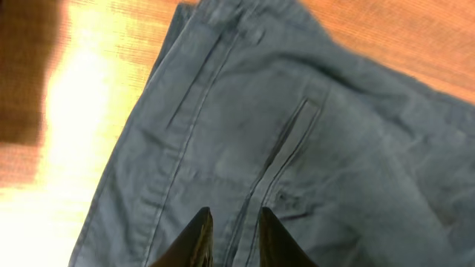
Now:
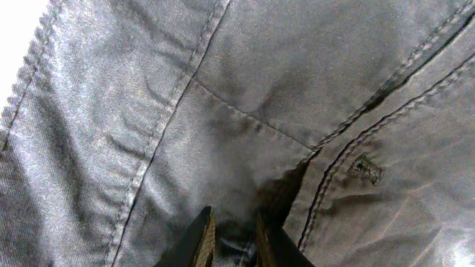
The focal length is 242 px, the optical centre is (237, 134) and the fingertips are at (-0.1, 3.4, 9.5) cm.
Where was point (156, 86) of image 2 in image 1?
[164, 168]
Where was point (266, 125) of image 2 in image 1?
[219, 178]
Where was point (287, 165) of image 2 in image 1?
[237, 200]
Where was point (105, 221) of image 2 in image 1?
[140, 244]
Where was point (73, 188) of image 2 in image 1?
[124, 228]
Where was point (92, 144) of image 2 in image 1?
[134, 202]
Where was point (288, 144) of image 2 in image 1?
[233, 187]
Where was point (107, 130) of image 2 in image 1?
[141, 194]
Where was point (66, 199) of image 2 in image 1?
[121, 233]
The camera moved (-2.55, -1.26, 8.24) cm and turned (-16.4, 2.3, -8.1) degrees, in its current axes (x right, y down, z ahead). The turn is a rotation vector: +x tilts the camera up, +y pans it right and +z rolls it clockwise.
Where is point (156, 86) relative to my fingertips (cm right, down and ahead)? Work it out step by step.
Same point in image 1: (164, 168)
Lens distortion: small
Corrected for the turn = (164, 168) rotated by (16.4, -2.3, 8.1) degrees = (153, 87)
Shift in x = 153 - 156 = -3 px, too small to triangulate
Depth by eye ≈ 8.0 cm
Right of the camera = (x - centre x) · depth / focal length = (156 - 237) · 8.0 / 242 = -2.7 cm
Down from the camera = (y - centre y) · depth / focal length = (86 - 134) · 8.0 / 242 = -1.6 cm
Offset = (right, down, depth) - fingertips = (-2.7, -1.6, 8.0) - (-0.1, 3.4, 9.5) = (-2.6, -5.0, -1.5) cm
Would the fingertips close on that exact spot? no
